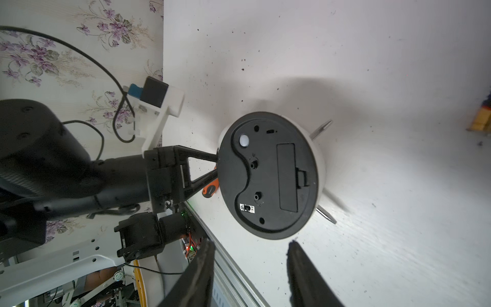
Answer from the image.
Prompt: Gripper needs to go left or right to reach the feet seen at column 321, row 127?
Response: right

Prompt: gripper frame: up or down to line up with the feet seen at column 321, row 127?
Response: up

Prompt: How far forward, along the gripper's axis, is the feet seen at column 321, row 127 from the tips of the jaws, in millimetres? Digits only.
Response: 112

